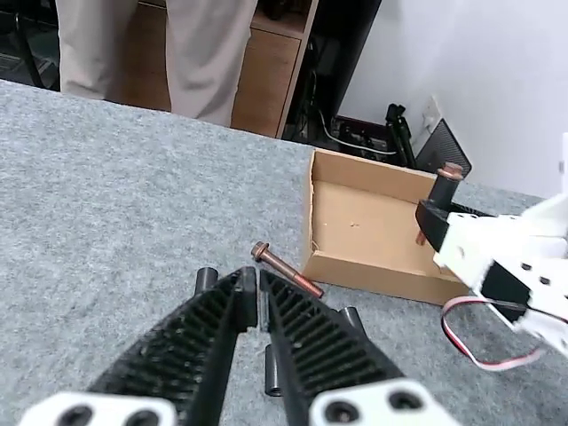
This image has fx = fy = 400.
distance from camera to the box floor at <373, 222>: 432 mm
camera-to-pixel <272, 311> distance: 114 mm
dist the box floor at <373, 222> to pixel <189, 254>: 197 mm
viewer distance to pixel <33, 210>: 369 mm
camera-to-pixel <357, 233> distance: 416 mm
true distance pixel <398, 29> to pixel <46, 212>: 1315 mm
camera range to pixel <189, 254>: 360 mm
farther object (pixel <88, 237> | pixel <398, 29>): pixel <398, 29>
